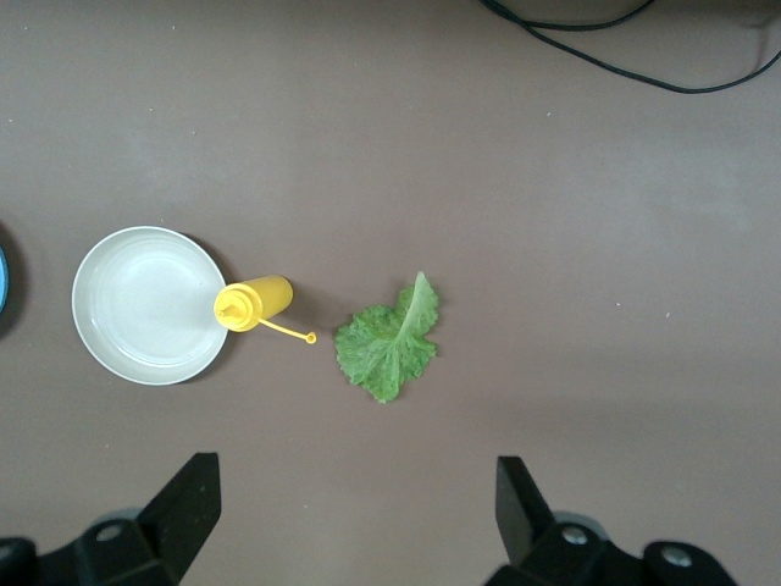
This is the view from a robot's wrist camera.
### To lose sight of the yellow squeeze bottle at pixel 253,304 as quickly as possible by panning, which way should the camera go, right or left?
Right

### After a vertical flip of this frame, where would the yellow squeeze bottle at pixel 253,304 appear: left or right?
Left

